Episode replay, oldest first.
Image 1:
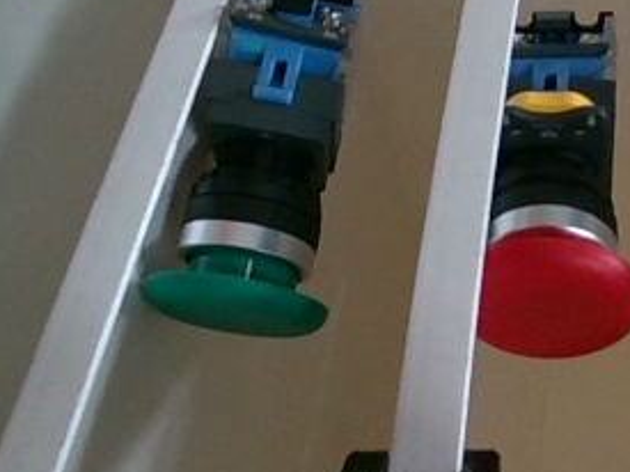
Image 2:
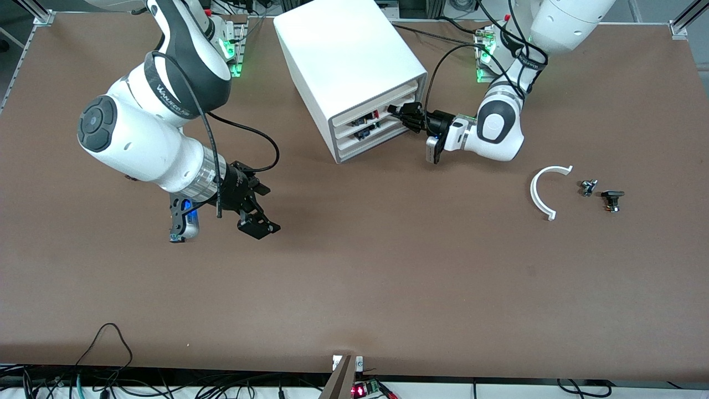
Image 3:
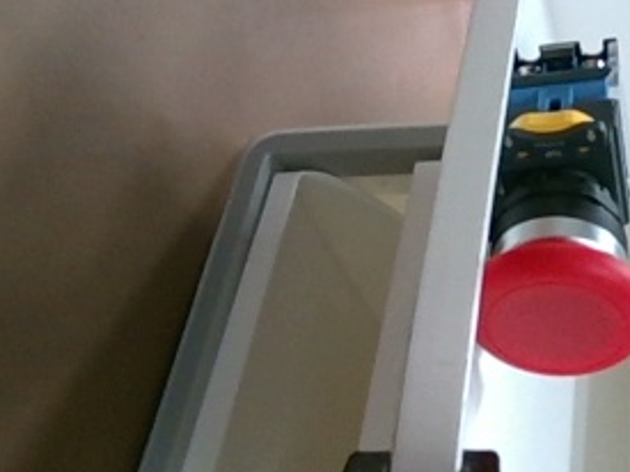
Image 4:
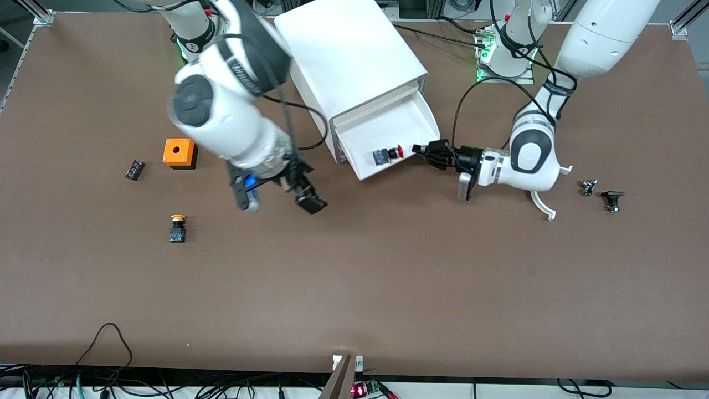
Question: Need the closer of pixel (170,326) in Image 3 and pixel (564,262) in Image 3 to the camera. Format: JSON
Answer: {"estimate": "pixel (564,262) in Image 3"}

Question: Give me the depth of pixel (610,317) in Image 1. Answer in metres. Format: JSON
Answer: {"estimate_m": 0.179}

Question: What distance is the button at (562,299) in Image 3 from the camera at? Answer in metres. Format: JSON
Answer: {"estimate_m": 0.178}

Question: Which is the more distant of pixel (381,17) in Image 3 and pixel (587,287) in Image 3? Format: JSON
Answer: {"estimate": "pixel (381,17) in Image 3"}

